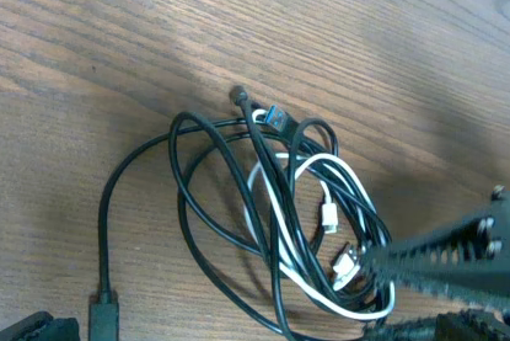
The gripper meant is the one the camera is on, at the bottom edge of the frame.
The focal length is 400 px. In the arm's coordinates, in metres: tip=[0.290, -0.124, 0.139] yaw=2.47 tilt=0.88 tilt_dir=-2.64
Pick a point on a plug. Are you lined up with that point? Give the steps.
Plug: pixel (103, 312)
Going straight down, the gripper lands at: (142, 335)
Gap right in the picture ~ -0.023 m
Gap up in the picture ~ 0.011 m
Picture right, in the arm's axes = (cos(yaw), sin(yaw)) = (cos(2.47), sin(2.47)) = (-0.783, 0.622)
Picture up, in the arm's axes = (-sin(yaw), cos(yaw)) = (-0.622, -0.783)
Move = gap right * picture right + gap up * picture up = -0.023 * (-0.783, 0.622) + 0.011 * (-0.622, -0.783) = (0.011, -0.023) m
Goal = tip + move = (0.290, -0.124) + (0.011, -0.023) = (0.301, -0.147) m
Distance to move = sqrt(0.011**2 + (-0.023)**2) = 0.025 m
Lined up (within 0.02 m)? 0.025 >= 0.02, so no
